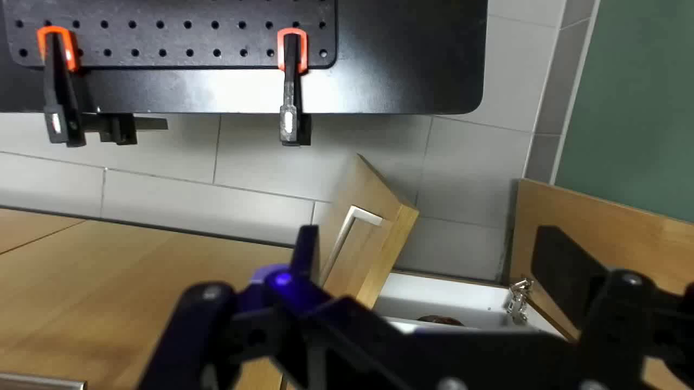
**Question:** Estimate the true distance between the black robot table @ [406, 60] and pixel [327, 154]. (Unit: inches) A rough figure will do.
**Answer:** 30

**Question:** what depth is the black robot table @ [406, 60] at
(Unit: inches) A rough figure will do.
**Answer:** 16

**Question:** Tell me the distance from the camera to pixel [23, 180]. (Unit: inches) A rough figure will do.
**Answer:** 44

